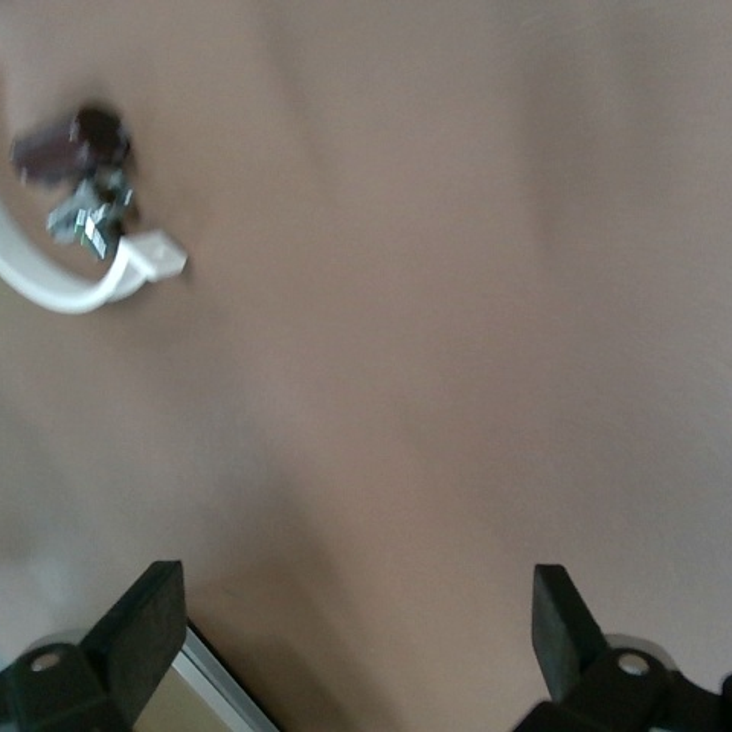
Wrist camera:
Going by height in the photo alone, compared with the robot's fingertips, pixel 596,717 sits lower.
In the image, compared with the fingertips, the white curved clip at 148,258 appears higher.
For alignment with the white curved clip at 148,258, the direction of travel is left.
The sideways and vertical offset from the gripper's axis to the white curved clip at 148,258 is 11.7cm to the left and 10.8cm up.
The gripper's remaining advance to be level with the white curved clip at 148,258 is 14.9cm.
